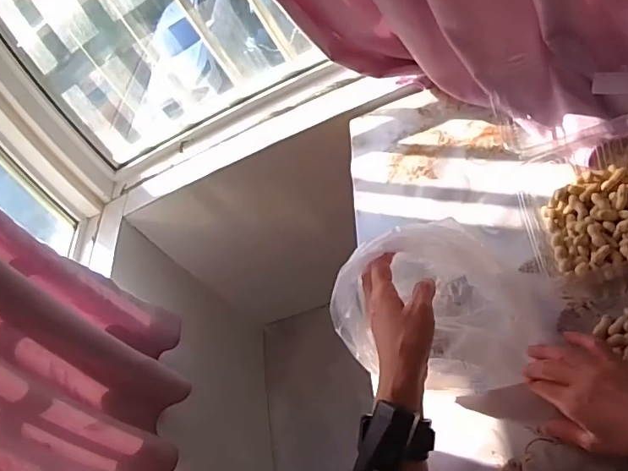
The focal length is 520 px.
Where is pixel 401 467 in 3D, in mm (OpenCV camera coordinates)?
(53, 181, 375)

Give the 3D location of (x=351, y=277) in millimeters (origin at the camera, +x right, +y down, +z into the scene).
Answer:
(37, 42, 532)

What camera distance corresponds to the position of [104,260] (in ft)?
3.392

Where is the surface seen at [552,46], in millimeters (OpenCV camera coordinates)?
(312, -255, 605)

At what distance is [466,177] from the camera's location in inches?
25.37

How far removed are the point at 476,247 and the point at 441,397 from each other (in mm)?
167

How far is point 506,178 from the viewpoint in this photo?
0.612 meters

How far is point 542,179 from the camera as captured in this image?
0.580 metres

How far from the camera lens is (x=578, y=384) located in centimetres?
37.8

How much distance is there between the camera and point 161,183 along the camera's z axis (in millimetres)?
1076

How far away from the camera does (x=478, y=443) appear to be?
46.9 centimetres

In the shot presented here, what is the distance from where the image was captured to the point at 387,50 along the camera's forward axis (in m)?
0.756

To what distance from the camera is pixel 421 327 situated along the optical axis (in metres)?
0.442
